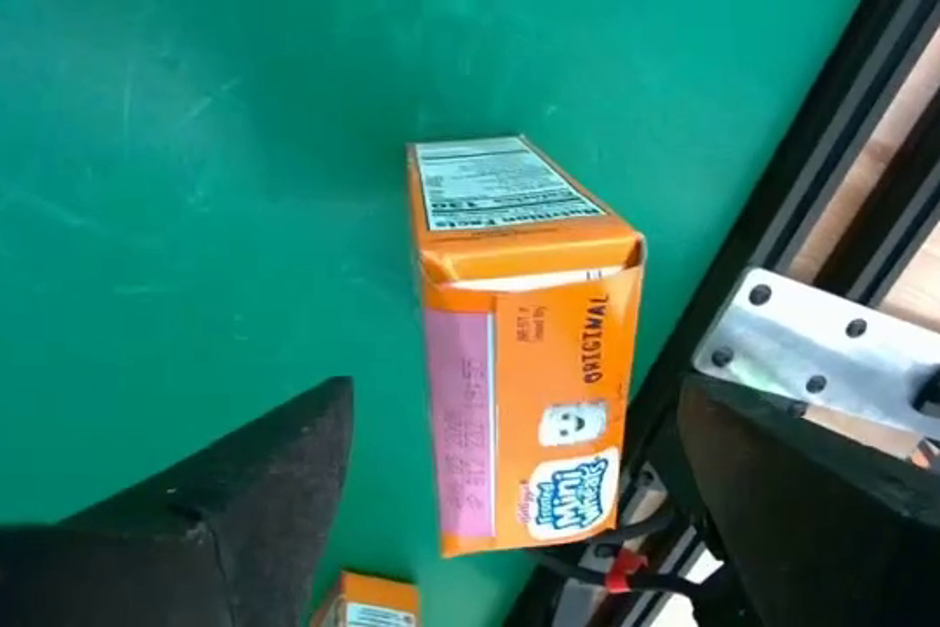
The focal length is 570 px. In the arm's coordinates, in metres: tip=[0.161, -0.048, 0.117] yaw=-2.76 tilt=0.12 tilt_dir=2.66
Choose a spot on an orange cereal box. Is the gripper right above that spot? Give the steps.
Orange cereal box: at (524, 349)
Spot straight below the gripper: (531, 405)
Offset right in the picture ≈ -0.003 m
Offset up in the picture ≈ 0.014 m
Picture right, in the arm's axes = (cos(yaw), sin(yaw)) = (cos(-2.76), sin(-2.76)) = (-0.928, -0.372)
Picture up, in the arm's axes = (-sin(yaw), cos(yaw)) = (0.372, -0.928)
Move = offset right × picture right + offset up × picture up = -0.003 × (-0.928, -0.372) + 0.014 × (0.372, -0.928) = (0.008, -0.012) m
Goal = tip + move = (0.161, -0.048) + (0.008, -0.012) = (0.169, -0.060) m
Length of the move = √(0.008² + (-0.012)²) = 0.014 m
Lined up (within 0.02 m)? 0.014 < 0.02, so yes
